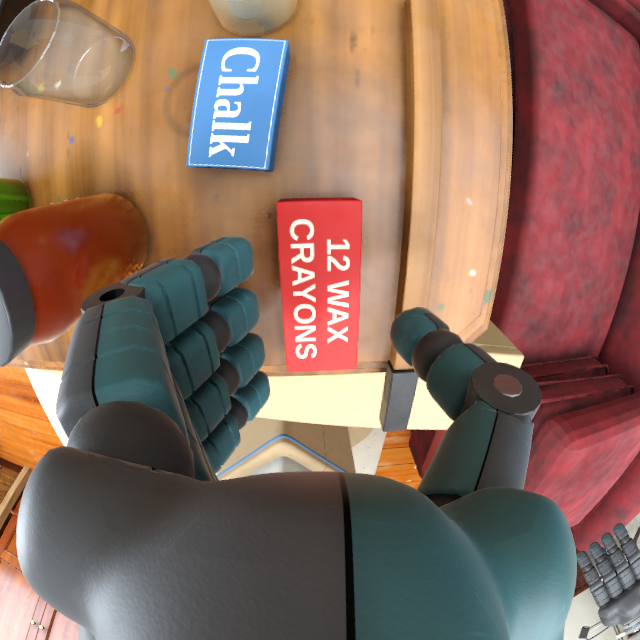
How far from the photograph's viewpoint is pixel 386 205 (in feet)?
0.791

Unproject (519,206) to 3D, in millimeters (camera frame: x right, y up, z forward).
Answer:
(490, 279, 626)

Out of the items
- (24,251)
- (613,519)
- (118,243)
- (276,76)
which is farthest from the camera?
(613,519)

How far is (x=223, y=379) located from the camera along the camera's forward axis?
144 millimetres

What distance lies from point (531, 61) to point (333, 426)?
48.18 inches

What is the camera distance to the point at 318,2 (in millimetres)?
160

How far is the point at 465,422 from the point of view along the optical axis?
96 mm

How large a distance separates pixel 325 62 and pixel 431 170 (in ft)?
0.398

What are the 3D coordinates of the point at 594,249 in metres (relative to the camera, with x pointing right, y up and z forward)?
(0.786, 0.202, 0.636)

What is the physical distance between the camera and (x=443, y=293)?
0.278 meters

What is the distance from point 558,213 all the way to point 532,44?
17.54 inches

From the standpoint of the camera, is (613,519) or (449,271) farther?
(613,519)

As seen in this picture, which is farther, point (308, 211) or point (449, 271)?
point (449, 271)

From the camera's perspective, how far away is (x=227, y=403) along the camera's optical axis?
14.8 centimetres

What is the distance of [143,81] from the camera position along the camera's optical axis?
179 mm

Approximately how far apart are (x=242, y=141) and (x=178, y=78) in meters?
0.098

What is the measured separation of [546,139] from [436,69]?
60.8 cm

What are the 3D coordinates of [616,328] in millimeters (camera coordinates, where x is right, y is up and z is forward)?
(1030, -30, 741)

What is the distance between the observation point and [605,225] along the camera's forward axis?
0.605 meters

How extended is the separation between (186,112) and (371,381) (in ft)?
1.428

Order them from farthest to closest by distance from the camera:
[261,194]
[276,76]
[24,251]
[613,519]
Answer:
1. [613,519]
2. [261,194]
3. [276,76]
4. [24,251]

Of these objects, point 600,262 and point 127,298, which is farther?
point 600,262

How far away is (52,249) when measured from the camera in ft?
0.410
